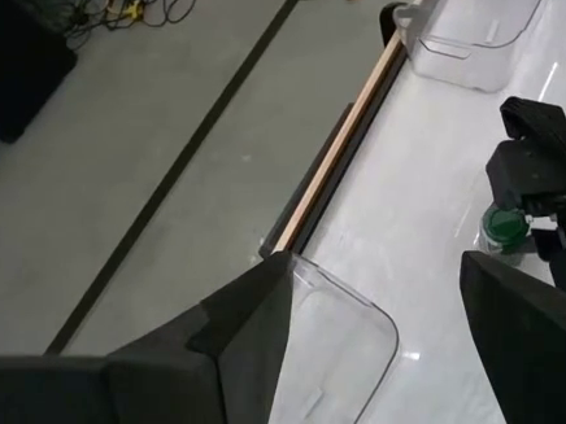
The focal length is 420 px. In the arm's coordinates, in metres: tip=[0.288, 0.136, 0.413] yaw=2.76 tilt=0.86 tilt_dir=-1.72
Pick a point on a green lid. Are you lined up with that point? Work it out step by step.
Green lid: at (506, 227)
Spot straight below the gripper: (448, 378)
Offset right in the picture ~ 0.075 m
Offset up in the picture ~ 0.126 m
Picture right, in the arm's axes = (cos(yaw), sin(yaw)) = (cos(2.76), sin(2.76)) = (-0.928, 0.372)
Picture up, in the arm's axes = (-sin(yaw), cos(yaw)) = (-0.372, -0.928)
Move = offset right * picture right + offset up * picture up = 0.075 * (-0.928, 0.372) + 0.126 * (-0.372, -0.928) = (-0.116, -0.089) m
Target = tip + move = (0.288, 0.136) + (-0.116, -0.089) = (0.172, 0.047) m
Distance to move = sqrt((-0.116)**2 + (-0.089)**2) = 0.146 m
Lined up (within 0.02 m)? 0.146 >= 0.02, so no
